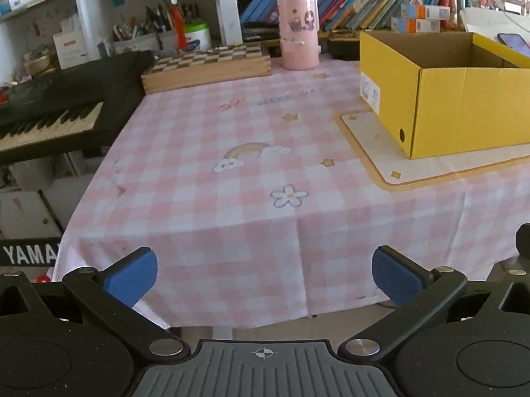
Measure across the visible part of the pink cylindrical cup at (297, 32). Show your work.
True size ≈ 8.4 cm
Edge pixels: (279, 34), (318, 31)
Size in pixels = √((318 - 279)² + (34 - 31)²) = 39 px
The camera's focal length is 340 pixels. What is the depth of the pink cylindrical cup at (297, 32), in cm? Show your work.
Distance = focal length · true size / size in pixels = 340 · 8.4 / 39 = 73.2 cm
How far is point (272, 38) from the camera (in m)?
0.835
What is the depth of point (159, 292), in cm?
38.9
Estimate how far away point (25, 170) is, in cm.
97.6
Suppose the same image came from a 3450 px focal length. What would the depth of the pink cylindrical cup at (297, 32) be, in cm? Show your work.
Distance = focal length · true size / size in pixels = 3450 · 8.4 / 39 = 743.1 cm
